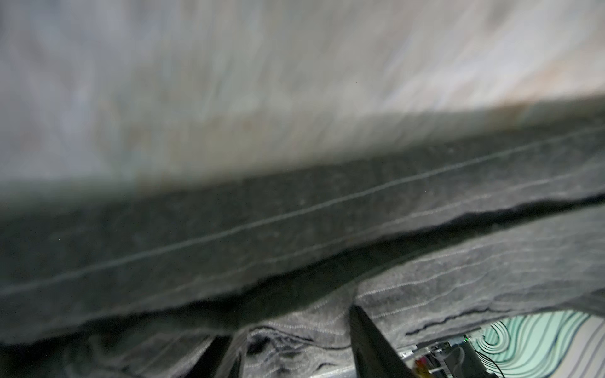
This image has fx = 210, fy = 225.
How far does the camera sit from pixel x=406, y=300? I'd estimate 10.5 cm.
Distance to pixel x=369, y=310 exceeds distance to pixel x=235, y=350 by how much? Just about 2.4 cm.
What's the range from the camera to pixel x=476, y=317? 15.3 cm.
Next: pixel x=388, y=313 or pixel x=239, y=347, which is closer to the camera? Pretty sure it's pixel x=239, y=347.
